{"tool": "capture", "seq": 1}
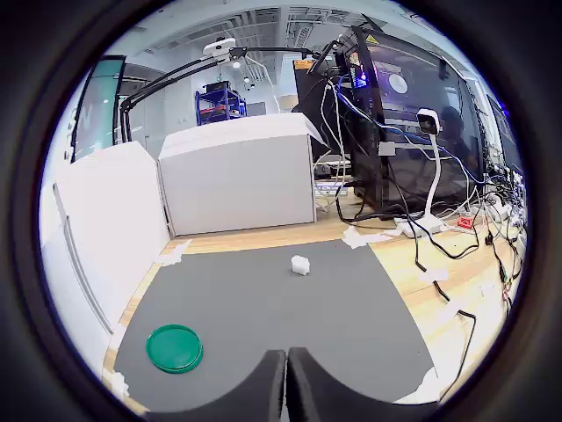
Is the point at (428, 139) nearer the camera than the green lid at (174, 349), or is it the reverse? In this photo, of the point at (428, 139) and the green lid at (174, 349), the one closer to the camera is the green lid at (174, 349).
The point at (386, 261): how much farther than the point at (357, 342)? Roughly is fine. The extra depth of the point at (386, 261) over the point at (357, 342) is 14 centimetres.
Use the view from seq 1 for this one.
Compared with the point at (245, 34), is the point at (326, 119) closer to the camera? yes
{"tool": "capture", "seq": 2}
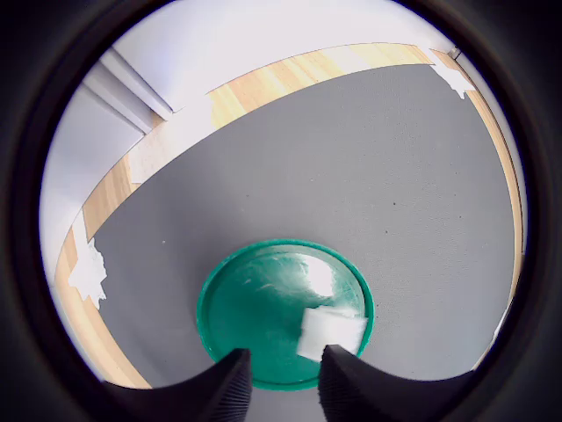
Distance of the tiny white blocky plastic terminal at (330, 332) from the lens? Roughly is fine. The tiny white blocky plastic terminal at (330, 332) appears at a camera distance of 10 centimetres.
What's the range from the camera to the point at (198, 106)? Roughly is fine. From the lens, the point at (198, 106) is about 12 centimetres away.
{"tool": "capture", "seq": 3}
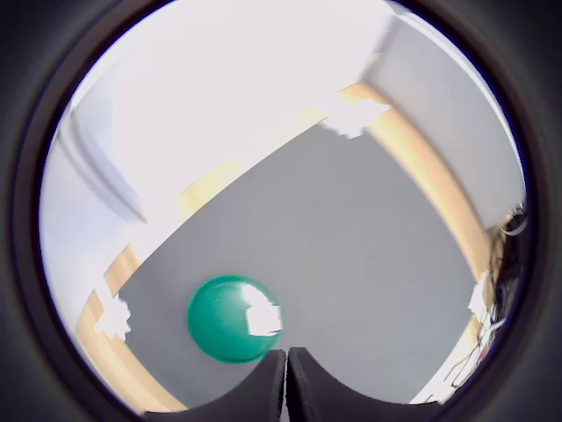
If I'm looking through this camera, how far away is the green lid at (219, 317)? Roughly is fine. The green lid at (219, 317) has a depth from the camera of 20 centimetres.
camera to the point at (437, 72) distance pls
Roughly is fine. From where the picture was taken, the point at (437, 72) is about 18 centimetres away.
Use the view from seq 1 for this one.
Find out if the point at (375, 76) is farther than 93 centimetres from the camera no
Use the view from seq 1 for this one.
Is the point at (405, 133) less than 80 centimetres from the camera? yes
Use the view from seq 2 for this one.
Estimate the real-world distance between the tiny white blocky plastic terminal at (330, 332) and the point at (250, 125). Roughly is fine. Going straight from the tiny white blocky plastic terminal at (330, 332) to the point at (250, 125) covers 11 centimetres.
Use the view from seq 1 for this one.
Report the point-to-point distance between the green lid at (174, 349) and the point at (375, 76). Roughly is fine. The 3D distance between the green lid at (174, 349) and the point at (375, 76) comes to 59 centimetres.
